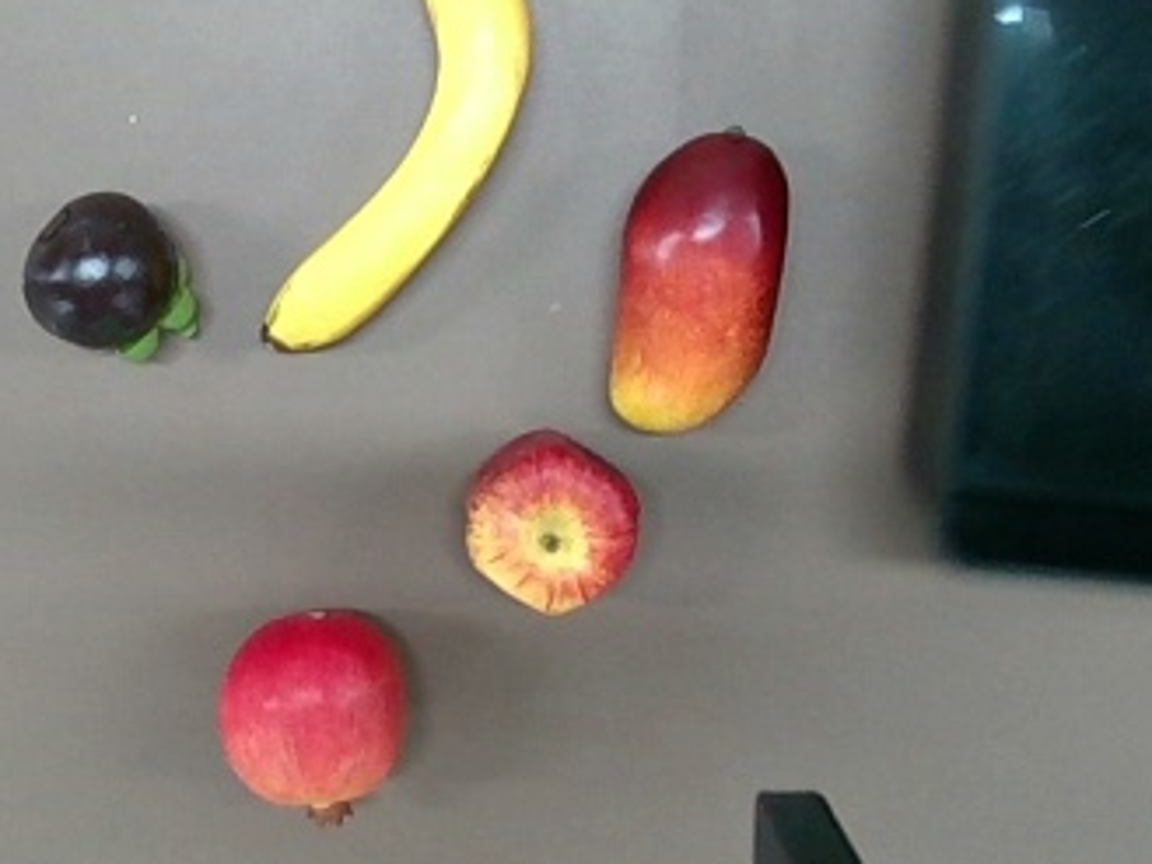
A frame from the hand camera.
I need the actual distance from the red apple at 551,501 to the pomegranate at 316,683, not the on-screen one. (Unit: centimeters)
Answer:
11.5cm
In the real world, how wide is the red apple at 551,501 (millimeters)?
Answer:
67mm
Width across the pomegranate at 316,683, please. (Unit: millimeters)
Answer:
73mm
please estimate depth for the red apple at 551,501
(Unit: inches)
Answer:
20.5in
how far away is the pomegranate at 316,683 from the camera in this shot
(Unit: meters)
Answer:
0.526m
